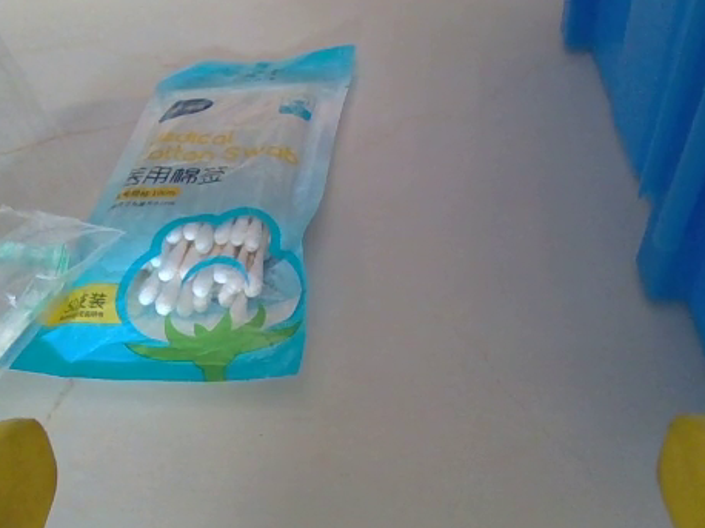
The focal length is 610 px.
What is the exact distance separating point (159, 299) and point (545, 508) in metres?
0.12

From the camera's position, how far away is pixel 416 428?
168 mm

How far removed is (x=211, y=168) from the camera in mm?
227

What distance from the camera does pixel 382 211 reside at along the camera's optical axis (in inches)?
8.65

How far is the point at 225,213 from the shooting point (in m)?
0.21

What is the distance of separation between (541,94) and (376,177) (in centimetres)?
8.2

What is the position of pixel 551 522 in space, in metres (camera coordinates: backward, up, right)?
(-0.150, -0.062, 0.048)

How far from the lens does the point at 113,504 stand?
0.17m

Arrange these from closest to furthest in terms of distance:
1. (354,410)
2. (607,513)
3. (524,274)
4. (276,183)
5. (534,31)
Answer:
1. (607,513)
2. (354,410)
3. (524,274)
4. (276,183)
5. (534,31)

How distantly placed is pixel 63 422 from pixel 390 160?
14.5 centimetres

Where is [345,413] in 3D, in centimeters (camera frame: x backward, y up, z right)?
(-17.4, -4.2, -0.2)

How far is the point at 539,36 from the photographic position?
27.8 cm

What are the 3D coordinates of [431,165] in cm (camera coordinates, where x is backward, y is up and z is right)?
(-23.2, 3.8, 3.0)

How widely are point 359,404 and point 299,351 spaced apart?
23 mm

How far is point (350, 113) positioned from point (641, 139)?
116 mm

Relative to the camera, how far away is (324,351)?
0.19 meters

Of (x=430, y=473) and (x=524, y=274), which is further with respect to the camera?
(x=524, y=274)

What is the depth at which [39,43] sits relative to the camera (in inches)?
13.16

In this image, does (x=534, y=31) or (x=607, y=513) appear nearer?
(x=607, y=513)

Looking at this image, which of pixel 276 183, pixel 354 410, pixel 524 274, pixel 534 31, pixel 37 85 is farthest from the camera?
pixel 37 85

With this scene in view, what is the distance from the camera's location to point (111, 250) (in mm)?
200

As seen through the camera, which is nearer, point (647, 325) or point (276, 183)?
point (647, 325)

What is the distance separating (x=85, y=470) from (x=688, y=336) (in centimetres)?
17.5
